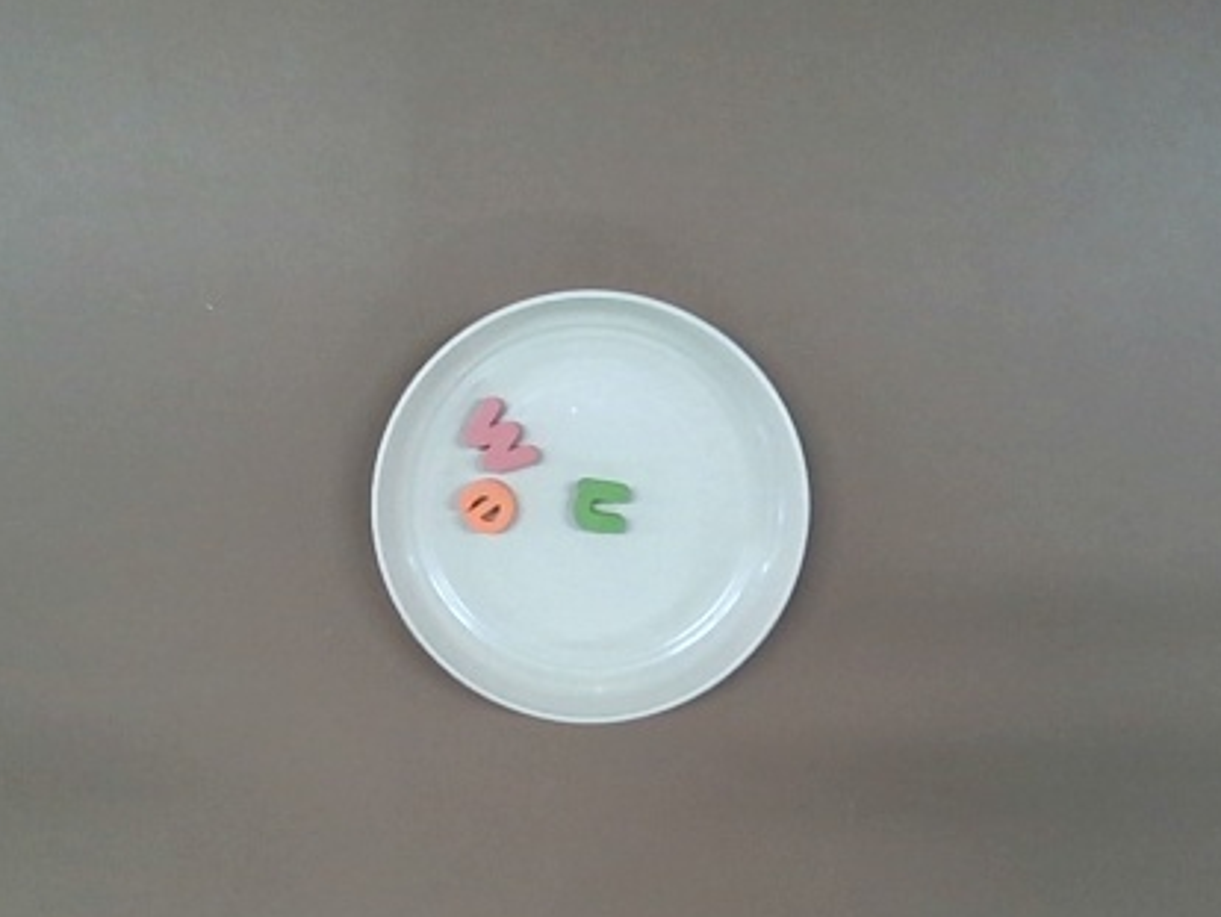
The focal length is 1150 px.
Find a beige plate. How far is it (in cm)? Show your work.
Position in the image: (647, 638)
Edges: (370, 507), (809, 507)
Size in pixels = 809 - 370 = 439 px
Physical size: about 20.0 cm
Distance = focal length * physical size / size in pixels = 1150 * 20.0 / 439 = 52.4 cm
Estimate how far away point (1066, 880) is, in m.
0.579
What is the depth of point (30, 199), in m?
0.514
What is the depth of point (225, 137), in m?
0.506
